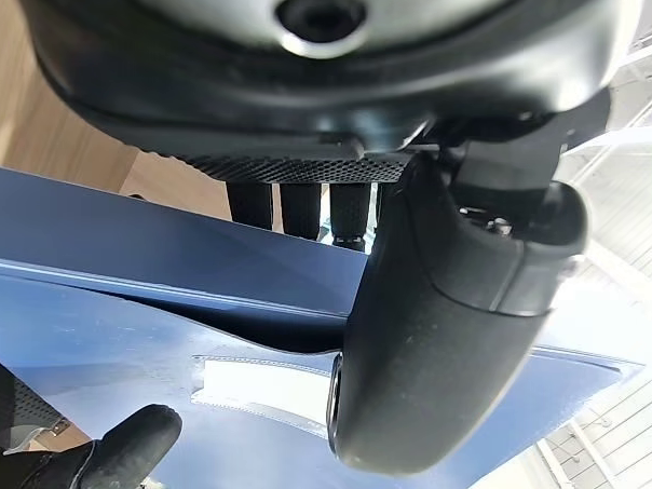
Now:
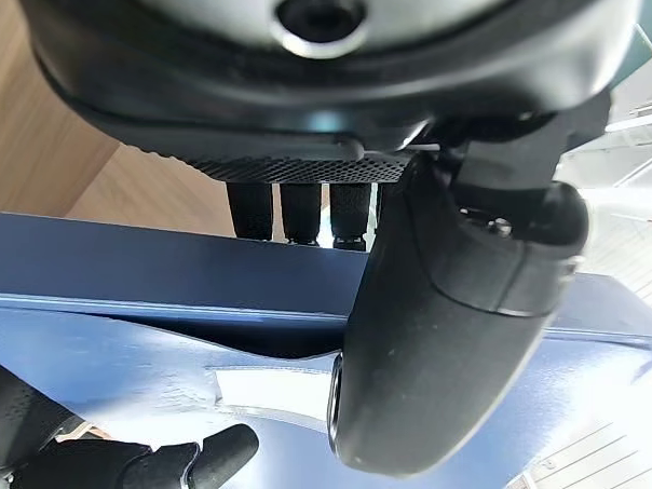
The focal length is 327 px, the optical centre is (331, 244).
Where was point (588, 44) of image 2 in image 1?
on the gripper
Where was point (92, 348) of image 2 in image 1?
[106, 367]
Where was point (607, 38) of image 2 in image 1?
on the gripper
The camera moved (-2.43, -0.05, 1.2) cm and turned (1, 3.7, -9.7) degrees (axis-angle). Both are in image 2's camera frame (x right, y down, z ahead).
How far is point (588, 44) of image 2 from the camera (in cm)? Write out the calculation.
Match in image 1: it moves with the camera, so can't triangulate
Estimated depth ~ 4.7 cm
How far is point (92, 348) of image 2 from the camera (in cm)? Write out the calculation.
Match in image 1: (106, 367)
Lens distortion: small
With the camera's turn undone = (106, 367) rotated by (-1, -3.7, 9.7) degrees = (53, 336)
Disparity in x = 53 - 92 = -39 px
Pixels from centre = 53 - 331 = -278 px
Depth = (focal length * move right - pixels from centre * move ahead) / disparity = (327 * (-2.43) - (-278) * 1.2) / (-39) = (-794.61 - (-333.6)) / (-39) = -461.01 / (-39) = 11.8 cm
